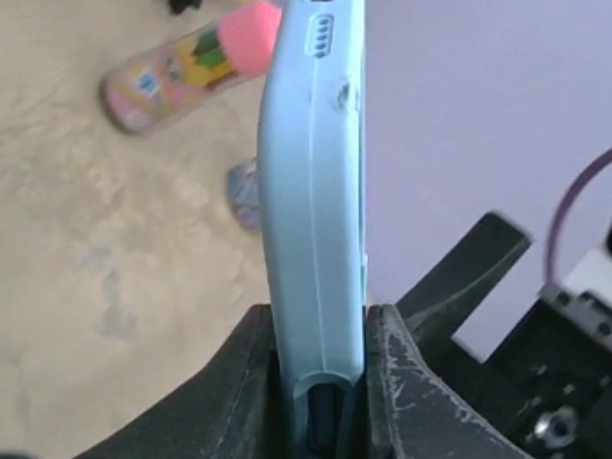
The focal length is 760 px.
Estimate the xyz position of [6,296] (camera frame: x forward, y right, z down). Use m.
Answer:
(0.370, -0.140, 0.031)

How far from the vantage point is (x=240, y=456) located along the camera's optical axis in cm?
7.9

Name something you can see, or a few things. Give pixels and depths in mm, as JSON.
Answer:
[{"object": "case", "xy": [313, 152], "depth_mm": 88}]

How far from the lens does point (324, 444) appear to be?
0.110 metres

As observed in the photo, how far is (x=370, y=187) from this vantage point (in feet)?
2.503

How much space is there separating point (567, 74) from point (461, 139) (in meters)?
0.115

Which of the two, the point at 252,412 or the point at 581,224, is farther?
the point at 581,224

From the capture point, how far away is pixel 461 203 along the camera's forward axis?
732 millimetres

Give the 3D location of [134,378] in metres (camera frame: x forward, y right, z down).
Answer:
(0.428, -0.093, 0.081)

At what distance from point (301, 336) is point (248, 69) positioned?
366mm

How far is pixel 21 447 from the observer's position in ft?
1.150

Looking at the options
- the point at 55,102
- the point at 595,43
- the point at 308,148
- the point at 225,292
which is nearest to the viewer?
the point at 308,148

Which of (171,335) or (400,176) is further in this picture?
(400,176)

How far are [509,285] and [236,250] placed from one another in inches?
11.84

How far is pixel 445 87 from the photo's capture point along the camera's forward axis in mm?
713

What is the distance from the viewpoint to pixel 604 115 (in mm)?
664

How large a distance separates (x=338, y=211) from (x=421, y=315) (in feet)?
0.610

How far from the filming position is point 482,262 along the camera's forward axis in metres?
0.291
